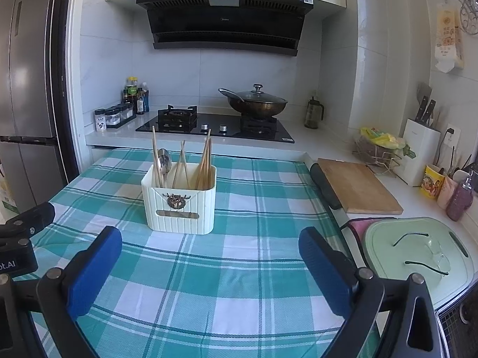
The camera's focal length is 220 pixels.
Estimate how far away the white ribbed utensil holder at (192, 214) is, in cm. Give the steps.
Real size ≈ 15.8 cm
Opposite edges: (143, 200), (214, 200)
Size in pixels = 214 - 143 = 71 px
Depth = focal length · real size / size in pixels = 220 · 15.8 / 71 = 49.0 cm
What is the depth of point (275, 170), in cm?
80.3
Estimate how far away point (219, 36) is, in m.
1.105
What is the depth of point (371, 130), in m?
0.765
